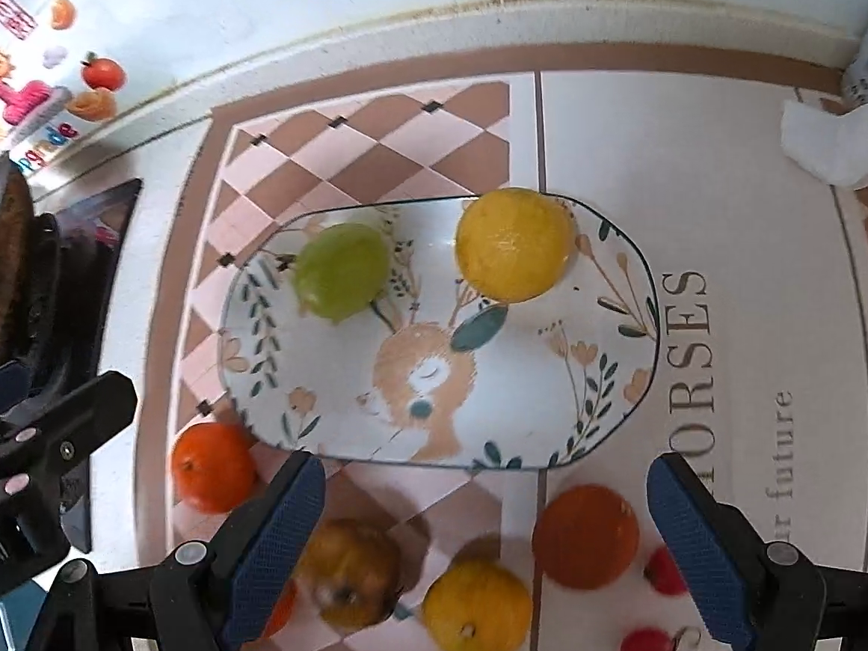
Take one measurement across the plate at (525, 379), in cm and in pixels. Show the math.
Actual span ~ 16.1 cm
Edge pixels: (436, 467), (438, 196)
Span in pixels = sqrt((438 - 436)**2 + (467 - 196)**2) = 271 px
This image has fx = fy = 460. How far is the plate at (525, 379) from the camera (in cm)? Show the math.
Depth = focal length * actual span / span in pixels = 460 * 16.1 / 271 = 27.3 cm
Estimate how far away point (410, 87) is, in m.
0.343
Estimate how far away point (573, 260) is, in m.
0.270
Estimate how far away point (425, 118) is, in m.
0.331
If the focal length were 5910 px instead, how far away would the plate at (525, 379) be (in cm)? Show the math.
Depth = focal length * actual span / span in pixels = 5910 * 16.1 / 271 = 351.1 cm
